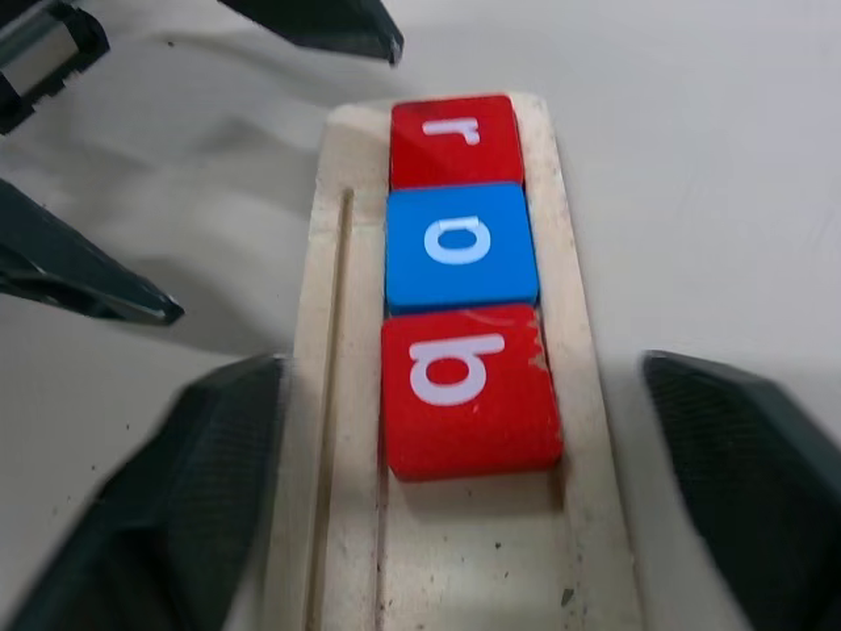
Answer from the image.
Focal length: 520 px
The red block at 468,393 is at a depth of 9.3 centimeters.
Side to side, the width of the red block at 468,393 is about 3.1 centimeters.
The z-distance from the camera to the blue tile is 11.2 centimeters.
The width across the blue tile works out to 3.1 centimeters.
